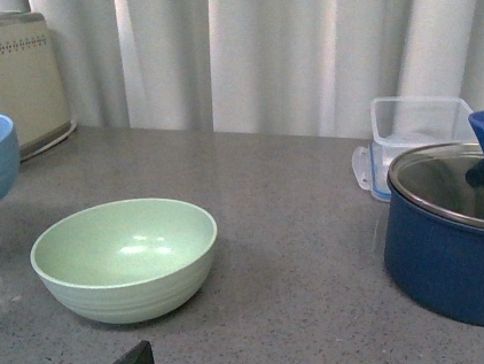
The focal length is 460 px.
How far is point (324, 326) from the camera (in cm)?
35.1
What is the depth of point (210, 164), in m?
0.654
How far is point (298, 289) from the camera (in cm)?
39.1
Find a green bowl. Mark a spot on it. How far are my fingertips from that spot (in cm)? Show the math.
Where the fingertips would meet: at (331, 354), depth ≈ 10.0 cm
Green bowl: at (125, 262), depth ≈ 40.4 cm
Ahead = object depth − fingertip depth = 40.4 − 10.0 = 30.4 cm
Right of the fingertips ≈ -15.8 cm
Down from the fingertips ≈ -1.3 cm
Straight-line distance = √(ahead² + right² + down²) = √(30.4² + (-15.8)² + (-1.3)²) = 34.3 cm
